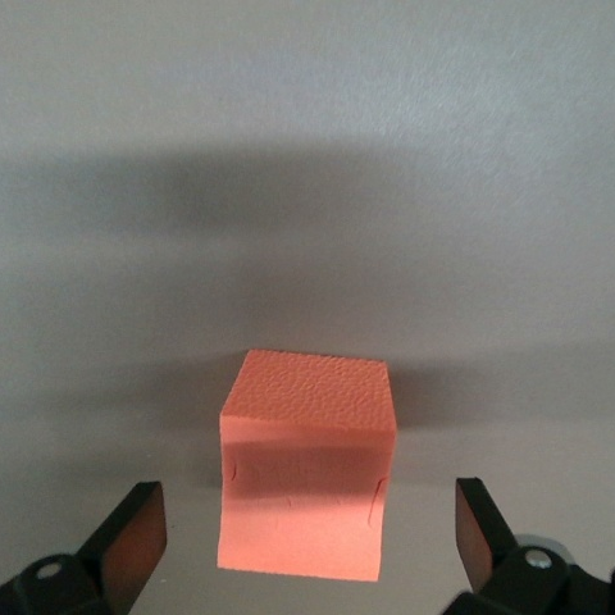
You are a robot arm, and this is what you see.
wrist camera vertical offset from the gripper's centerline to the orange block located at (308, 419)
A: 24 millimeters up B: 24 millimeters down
A
